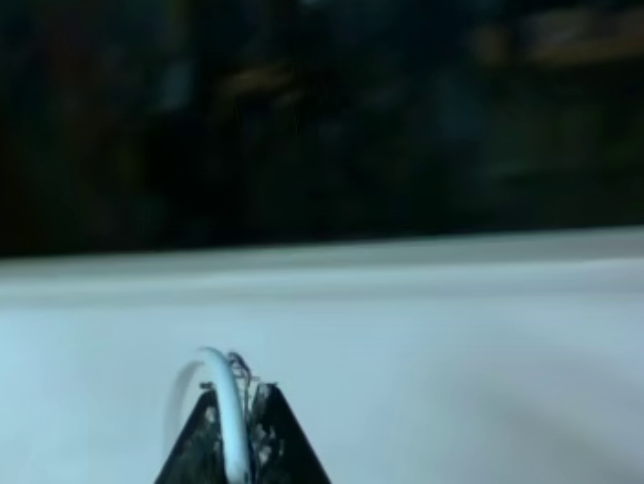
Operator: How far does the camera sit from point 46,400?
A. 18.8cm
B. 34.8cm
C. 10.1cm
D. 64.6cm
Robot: D. 64.6cm
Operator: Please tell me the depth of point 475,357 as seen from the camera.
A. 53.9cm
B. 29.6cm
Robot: A. 53.9cm
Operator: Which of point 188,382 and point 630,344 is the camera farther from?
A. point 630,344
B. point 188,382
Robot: B. point 188,382
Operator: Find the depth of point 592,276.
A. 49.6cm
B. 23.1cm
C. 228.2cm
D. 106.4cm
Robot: A. 49.6cm
